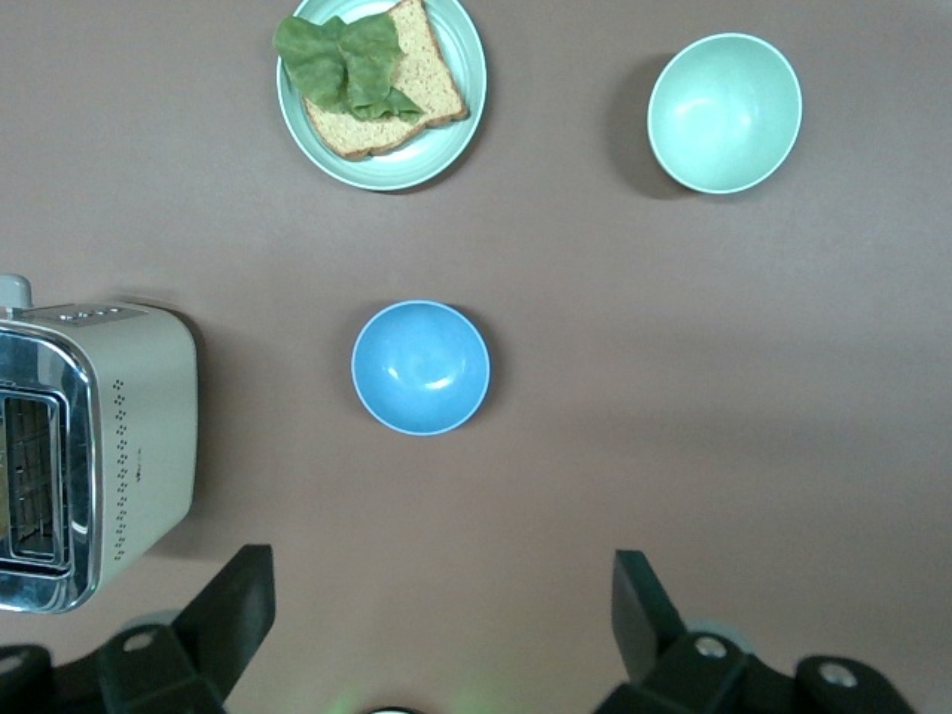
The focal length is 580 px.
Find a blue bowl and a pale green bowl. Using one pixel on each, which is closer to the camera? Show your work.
Blue bowl: pixel (421, 356), depth ≈ 60.1 cm
Pale green bowl: pixel (725, 107), depth ≈ 54.5 cm
Compare the depths: 54.5 < 60.1
Closer: pale green bowl
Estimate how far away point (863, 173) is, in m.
0.560
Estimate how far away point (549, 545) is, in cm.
64.7
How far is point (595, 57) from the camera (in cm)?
55.0
